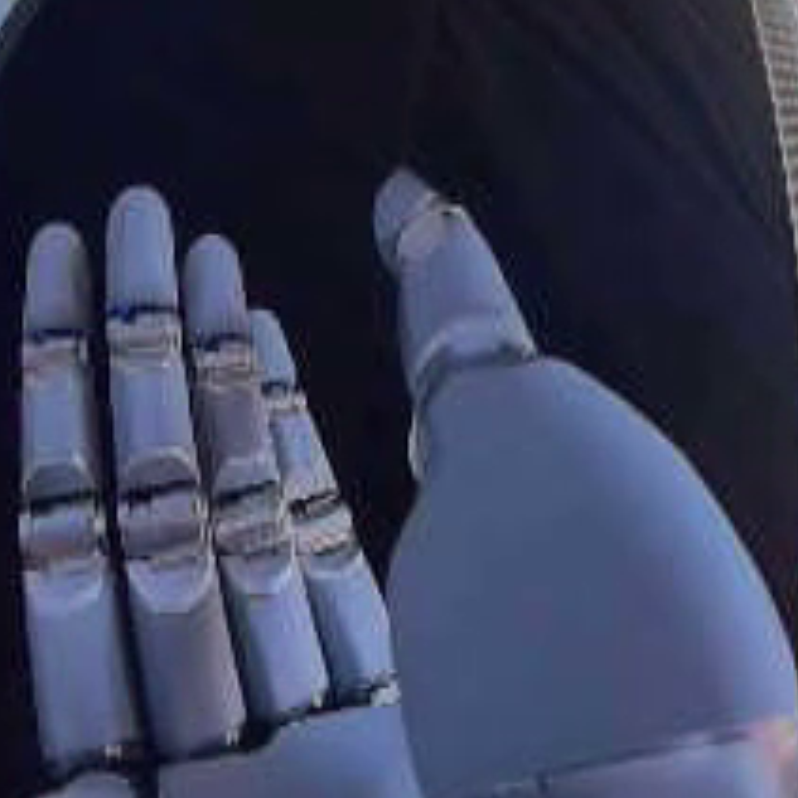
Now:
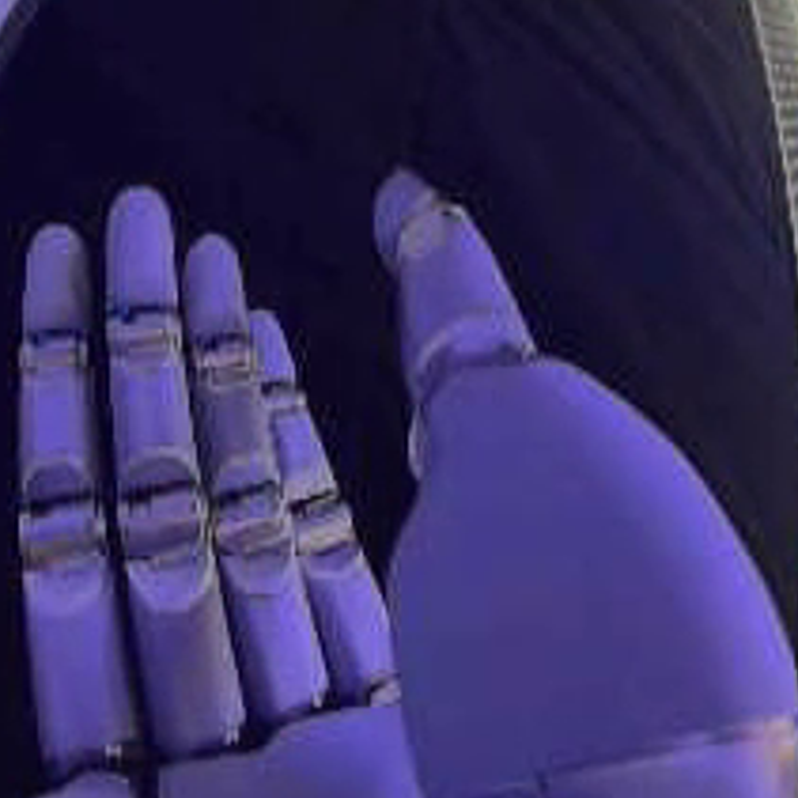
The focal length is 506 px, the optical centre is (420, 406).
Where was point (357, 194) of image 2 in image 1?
[358, 195]
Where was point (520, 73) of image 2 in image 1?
[521, 73]
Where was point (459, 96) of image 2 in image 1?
[460, 96]
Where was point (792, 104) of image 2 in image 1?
[792, 102]
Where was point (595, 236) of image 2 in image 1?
[596, 236]
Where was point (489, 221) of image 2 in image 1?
[490, 221]
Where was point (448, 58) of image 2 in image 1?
[449, 58]
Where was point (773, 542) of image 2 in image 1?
[773, 542]
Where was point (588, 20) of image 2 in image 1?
[589, 20]
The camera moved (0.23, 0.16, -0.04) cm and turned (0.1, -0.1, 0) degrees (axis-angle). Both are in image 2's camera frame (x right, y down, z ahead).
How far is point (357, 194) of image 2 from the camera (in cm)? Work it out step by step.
Same point in image 1: (358, 195)
Lens distortion: too large to triangulate
Estimated depth ≈ 60.8 cm
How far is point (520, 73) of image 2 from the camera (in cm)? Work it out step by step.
Same point in image 1: (521, 73)
Lens distortion: too large to triangulate
Estimated depth ≈ 78.8 cm
